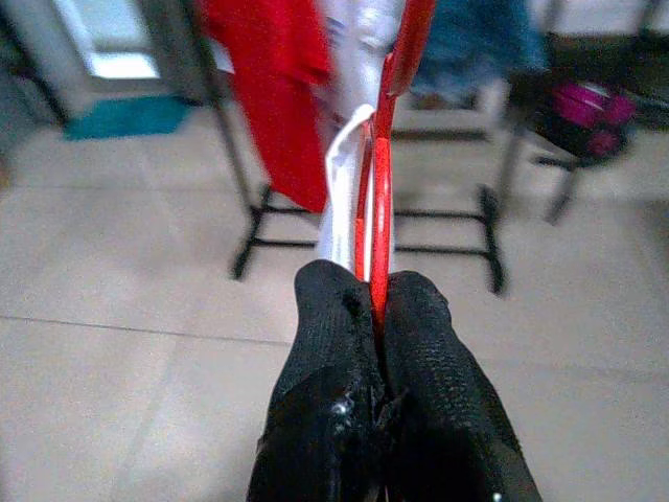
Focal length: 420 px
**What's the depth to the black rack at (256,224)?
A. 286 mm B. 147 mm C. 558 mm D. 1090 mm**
D

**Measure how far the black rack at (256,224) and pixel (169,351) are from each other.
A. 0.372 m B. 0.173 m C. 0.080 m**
A

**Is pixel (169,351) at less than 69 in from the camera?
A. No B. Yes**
B

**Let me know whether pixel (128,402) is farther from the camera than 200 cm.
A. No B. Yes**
A

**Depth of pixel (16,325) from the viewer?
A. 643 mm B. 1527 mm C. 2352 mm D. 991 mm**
D

